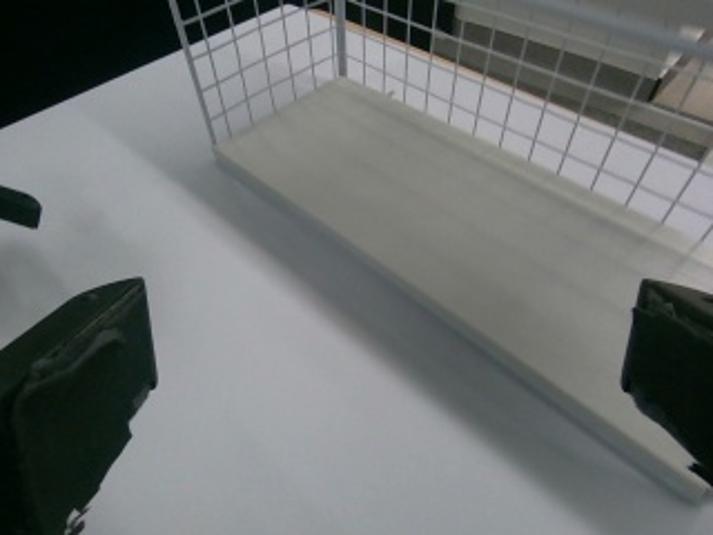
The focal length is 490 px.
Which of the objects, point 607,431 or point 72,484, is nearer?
point 72,484

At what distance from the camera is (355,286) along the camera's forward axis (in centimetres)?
32.1

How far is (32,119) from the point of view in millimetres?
461

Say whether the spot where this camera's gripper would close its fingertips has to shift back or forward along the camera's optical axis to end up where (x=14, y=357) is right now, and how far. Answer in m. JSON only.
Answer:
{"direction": "back", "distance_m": 0.052}

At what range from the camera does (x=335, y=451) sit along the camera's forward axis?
0.835 ft

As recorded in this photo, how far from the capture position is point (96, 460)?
6.9 cm

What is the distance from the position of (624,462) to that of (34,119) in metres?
0.554

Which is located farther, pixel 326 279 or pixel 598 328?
pixel 326 279

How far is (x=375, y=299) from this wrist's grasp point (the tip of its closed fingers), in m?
0.201

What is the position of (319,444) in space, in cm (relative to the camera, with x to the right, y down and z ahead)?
(-2.0, 9.4, 25.6)

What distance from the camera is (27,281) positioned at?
33.2 cm

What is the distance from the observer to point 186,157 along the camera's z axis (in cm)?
41.3

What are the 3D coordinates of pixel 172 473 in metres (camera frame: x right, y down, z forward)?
(-0.096, 0.108, 0.250)

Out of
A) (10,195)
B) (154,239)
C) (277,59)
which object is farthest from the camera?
(277,59)

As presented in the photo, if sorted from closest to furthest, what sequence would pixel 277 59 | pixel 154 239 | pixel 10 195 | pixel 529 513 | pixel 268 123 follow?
pixel 529 513, pixel 10 195, pixel 154 239, pixel 268 123, pixel 277 59

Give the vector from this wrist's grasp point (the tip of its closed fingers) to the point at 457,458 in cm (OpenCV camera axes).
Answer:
(4.6, 9.1, 13.7)

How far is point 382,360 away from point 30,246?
0.276m

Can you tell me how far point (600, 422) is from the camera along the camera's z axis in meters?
0.246

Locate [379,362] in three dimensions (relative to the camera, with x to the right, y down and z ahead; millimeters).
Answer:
(14, 56, 285)

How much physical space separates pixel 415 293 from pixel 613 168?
0.682ft

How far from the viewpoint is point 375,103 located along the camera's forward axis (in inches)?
16.92

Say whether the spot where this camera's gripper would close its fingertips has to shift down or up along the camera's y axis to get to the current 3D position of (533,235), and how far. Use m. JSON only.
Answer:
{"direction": "up", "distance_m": 0.028}

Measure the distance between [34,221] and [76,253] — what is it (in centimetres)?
4.3

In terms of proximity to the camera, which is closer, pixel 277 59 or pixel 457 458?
pixel 457 458

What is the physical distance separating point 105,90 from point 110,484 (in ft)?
1.323

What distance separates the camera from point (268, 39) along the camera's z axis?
0.537m

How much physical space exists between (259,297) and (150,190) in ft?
0.492
